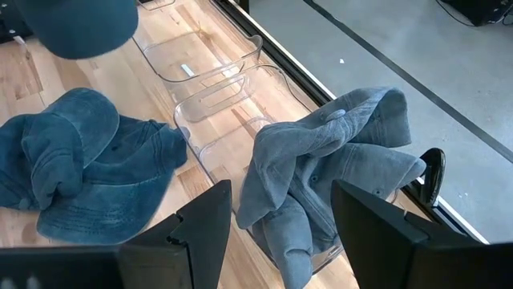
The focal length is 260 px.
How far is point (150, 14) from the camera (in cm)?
61.5
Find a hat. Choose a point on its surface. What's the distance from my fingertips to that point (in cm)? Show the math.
Where the fingertips would meet: at (286, 188), depth: about 10.9 cm
Hat: at (100, 217), depth: about 32.2 cm
Ahead = object depth - fingertip depth = 32.2 - 10.9 = 21.3 cm
Right of the fingertips: about -21.3 cm
Down from the fingertips: about 7.3 cm
Total distance = sqrt(ahead^2 + right^2 + down^2) = sqrt(21.3^2 + (-21.3)^2 + 7.3^2) = 31.0 cm
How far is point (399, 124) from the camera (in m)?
0.269
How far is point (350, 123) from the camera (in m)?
0.207
